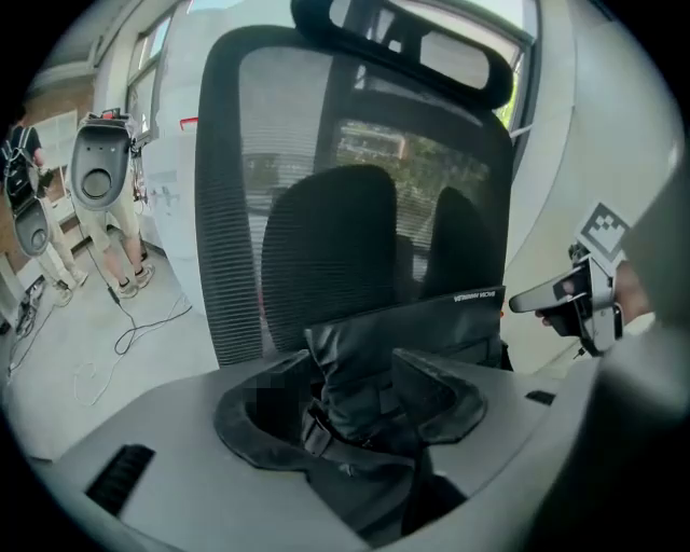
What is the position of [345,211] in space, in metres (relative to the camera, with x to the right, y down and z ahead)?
(-0.002, -0.062, 0.154)

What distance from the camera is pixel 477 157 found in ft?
1.835

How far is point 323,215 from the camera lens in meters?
0.148

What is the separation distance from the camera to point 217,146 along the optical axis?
9.9 cm

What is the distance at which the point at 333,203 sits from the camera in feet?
0.488

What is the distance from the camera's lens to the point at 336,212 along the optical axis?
15.2 cm

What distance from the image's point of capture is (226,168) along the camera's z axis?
0.110m

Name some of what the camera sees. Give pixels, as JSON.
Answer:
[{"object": "black bag", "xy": [453, 318]}]

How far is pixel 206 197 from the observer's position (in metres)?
0.108

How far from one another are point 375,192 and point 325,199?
0.181ft

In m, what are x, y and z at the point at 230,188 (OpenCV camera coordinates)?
(-0.104, -0.076, 0.116)

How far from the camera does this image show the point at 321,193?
14.3 centimetres
